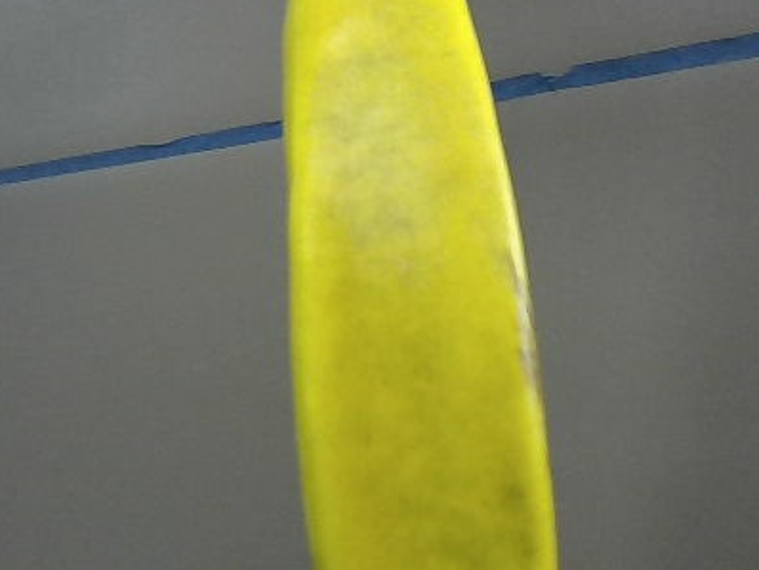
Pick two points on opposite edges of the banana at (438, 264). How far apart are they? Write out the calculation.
Physical size ≈ 3.3 cm
Edge pixels: (293, 281), (522, 255)
Size in the image = √((522 - 293)² + (281 - 255)²) = 230 px
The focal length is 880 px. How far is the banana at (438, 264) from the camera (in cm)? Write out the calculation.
Depth = focal length · physical size / size in the image = 880 · 3.3 / 230 = 12.6 cm
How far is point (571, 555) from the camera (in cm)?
36.4
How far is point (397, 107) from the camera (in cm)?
13.0
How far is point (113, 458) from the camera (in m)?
0.49
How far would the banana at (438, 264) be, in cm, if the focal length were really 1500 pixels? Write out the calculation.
Depth = focal length · physical size / size in the image = 1500 · 3.3 / 230 = 21.5 cm
